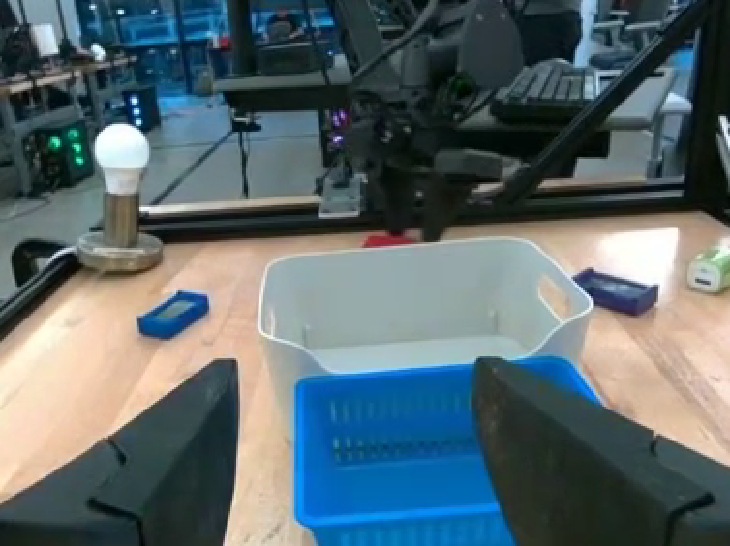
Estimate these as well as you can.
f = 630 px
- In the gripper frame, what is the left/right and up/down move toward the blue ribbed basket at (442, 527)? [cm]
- It's 4.9cm to the right and 12.8cm down.
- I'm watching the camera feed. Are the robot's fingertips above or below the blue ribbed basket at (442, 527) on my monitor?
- In the picture, the robot's fingertips are above the blue ribbed basket at (442, 527).
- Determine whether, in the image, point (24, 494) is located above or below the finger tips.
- In the image, point (24, 494) is below the finger tips.
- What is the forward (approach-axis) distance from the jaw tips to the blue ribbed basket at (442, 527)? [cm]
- Approx. 10.5cm.
